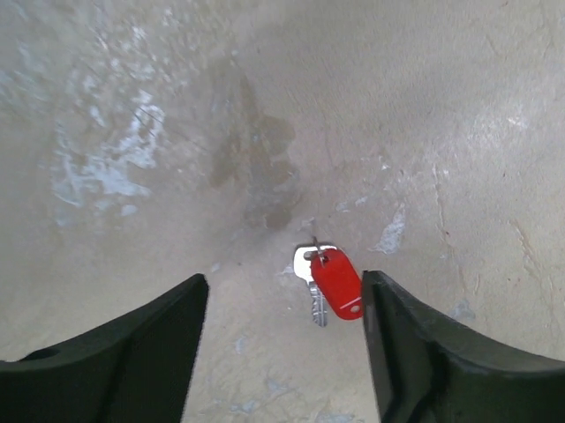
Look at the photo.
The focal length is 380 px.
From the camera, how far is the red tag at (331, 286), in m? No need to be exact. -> 0.21 meters
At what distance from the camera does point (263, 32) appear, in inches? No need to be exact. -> 7 inches
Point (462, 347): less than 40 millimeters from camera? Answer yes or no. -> no
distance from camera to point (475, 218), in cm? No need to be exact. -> 20 centimeters
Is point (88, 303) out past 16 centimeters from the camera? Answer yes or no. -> yes
